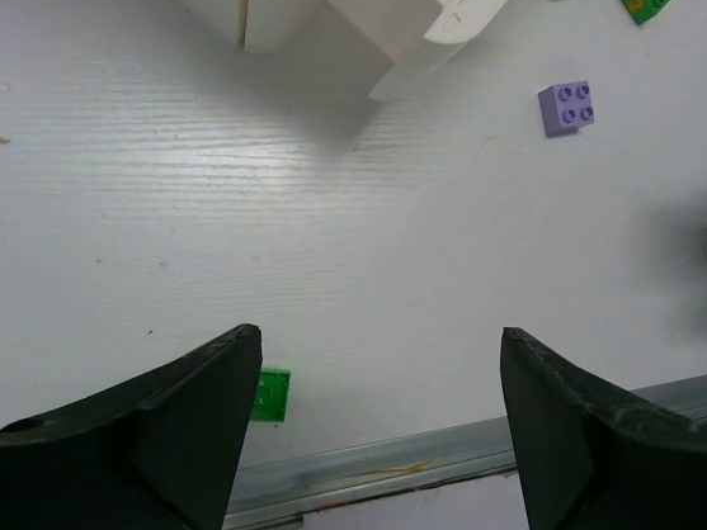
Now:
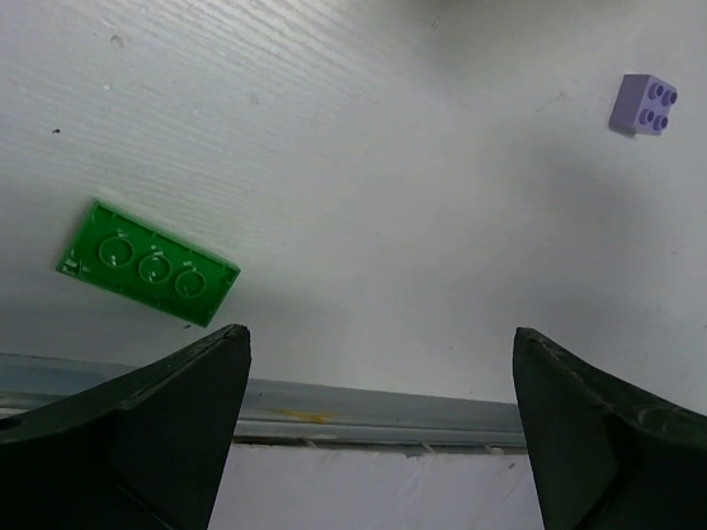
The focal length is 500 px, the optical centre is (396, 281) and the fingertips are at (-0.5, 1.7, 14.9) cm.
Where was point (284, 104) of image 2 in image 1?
[277, 251]
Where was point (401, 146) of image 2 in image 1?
[374, 237]
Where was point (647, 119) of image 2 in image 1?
[571, 117]
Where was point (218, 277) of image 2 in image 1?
[279, 383]
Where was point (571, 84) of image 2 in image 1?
[492, 125]
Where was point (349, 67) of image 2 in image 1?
[310, 207]
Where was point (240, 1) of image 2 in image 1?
[222, 206]
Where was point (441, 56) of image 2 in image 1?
[372, 164]
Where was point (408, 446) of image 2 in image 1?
[511, 468]
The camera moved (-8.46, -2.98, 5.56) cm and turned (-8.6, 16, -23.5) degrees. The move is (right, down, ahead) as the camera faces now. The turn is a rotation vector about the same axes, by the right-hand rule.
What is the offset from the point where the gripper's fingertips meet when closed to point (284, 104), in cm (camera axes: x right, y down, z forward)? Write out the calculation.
In image 1: (277, 251)
Lens distortion: small
Corrected for the turn = (277, 251) rotated by (8.6, -16, 23.5) degrees = (155, 85)
Parallax in x = 155 - 284 = -129 px
Pixels from centre = 155 - 396 = -241 px
Depth = (focal length * move right - pixels from centre * move ahead) / parallax = (500 * (-8.46) - (-241) * 5.56) / (-129) = (-4230 - (-1339.96)) / (-129) = -2890.04 / (-129) = 22.4 cm
Right of the camera = (x - centre x) * depth / focal length = (284 - 396) * 22.4 / 500 = -5.0 cm
Down from the camera = (y - centre y) * depth / focal length = (104 - 281) * 22.4 / 500 = -7.9 cm
From the fingertips = (right, down, depth) - fingertips = (-5.0, -7.9, 22.4) - (-0.5, 1.7, 14.9) = (-4.5, -9.6, 7.5) cm
If I closed now, would that point be between the fingertips? no
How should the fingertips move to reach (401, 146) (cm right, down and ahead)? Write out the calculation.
In image 1: (374, 237)
Lens distortion: small
Corrected for the turn = (374, 237) rotated by (8.6, -16, 23.5) degrees = (267, 122)
Parallax in x = 267 - 401 = -134 px
Pixels from centre = 267 - 396 = -129 px
Depth = (focal length * move right - pixels from centre * move ahead) / parallax = (500 * (-8.46) - (-129) * 5.56) / (-134) = (-4230 - (-717.24)) / (-134) = -3512.76 / (-134) = 26.2 cm
Right of the camera = (x - centre x) * depth / focal length = (401 - 396) * 26.2 / 500 = 0.3 cm
Down from the camera = (y - centre y) * depth / focal length = (146 - 281) * 26.2 / 500 = -7.1 cm
From the fingertips = (right, down, depth) - fingertips = (0.3, -7.1, 26.2) - (-0.5, 1.7, 14.9) = (0.8, -8.8, 11.3) cm
If I closed now, would that point be between the fingertips? no
